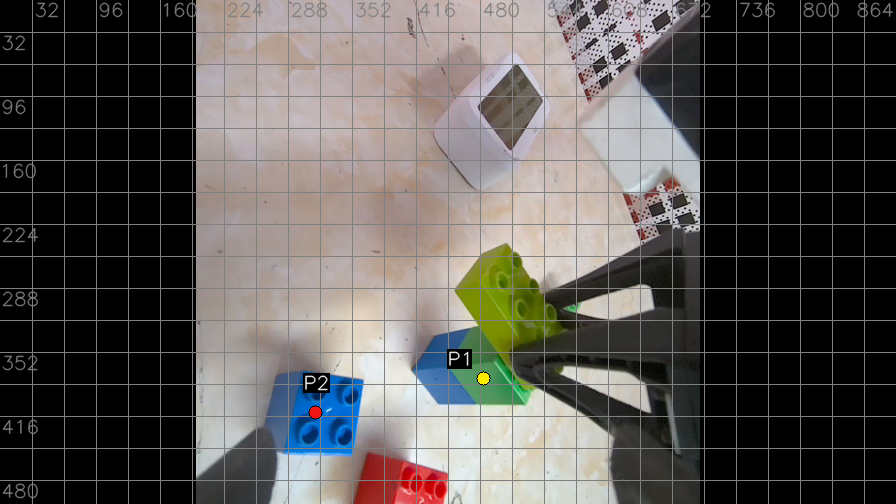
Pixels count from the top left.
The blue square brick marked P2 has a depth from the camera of 6.2 in.
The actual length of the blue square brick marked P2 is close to 1.7 in.
